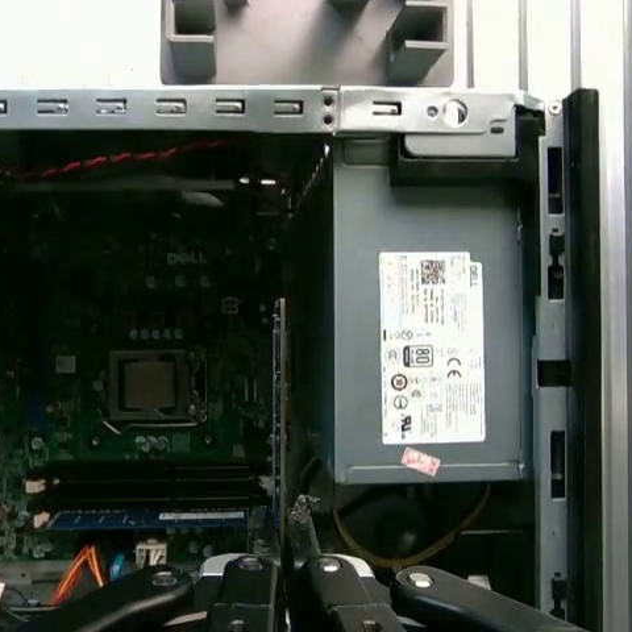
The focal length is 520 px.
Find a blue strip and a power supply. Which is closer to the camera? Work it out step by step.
Blue strip: at (158, 518), depth ≈ 33.0 cm
Power supply: at (427, 342), depth ≈ 21.3 cm
Comparison: 21.3 < 33.0
Closer to the camera: power supply
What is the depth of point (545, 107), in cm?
20.5
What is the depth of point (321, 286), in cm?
24.6
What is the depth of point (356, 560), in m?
0.118
